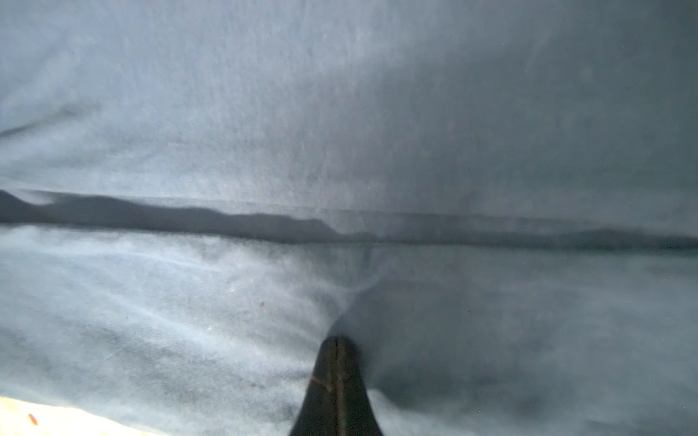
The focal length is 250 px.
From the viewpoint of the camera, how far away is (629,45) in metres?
0.07

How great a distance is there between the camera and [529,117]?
0.240 feet

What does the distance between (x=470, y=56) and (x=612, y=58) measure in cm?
3.5

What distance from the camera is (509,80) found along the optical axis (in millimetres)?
72

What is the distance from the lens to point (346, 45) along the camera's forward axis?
0.07 meters

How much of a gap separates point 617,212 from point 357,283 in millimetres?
77

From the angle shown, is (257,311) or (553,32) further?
(257,311)

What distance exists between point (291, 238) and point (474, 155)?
6.6cm

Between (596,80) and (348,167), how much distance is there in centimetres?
7.1

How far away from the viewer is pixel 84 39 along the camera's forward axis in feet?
0.27

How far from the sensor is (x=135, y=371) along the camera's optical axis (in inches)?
4.40

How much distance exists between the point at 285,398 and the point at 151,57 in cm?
13.1

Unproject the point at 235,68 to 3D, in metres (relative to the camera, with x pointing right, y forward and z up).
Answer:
(-0.038, 0.079, 0.046)

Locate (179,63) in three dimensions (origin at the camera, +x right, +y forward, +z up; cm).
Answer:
(-5.8, 8.1, 4.9)

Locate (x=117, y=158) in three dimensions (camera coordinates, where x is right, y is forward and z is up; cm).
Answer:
(-8.8, 9.0, 2.1)

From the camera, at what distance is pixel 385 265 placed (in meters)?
0.09

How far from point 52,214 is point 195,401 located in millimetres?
100

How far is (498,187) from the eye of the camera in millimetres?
78

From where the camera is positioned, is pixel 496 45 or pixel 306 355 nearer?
pixel 496 45

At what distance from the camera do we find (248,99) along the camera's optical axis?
8.1cm
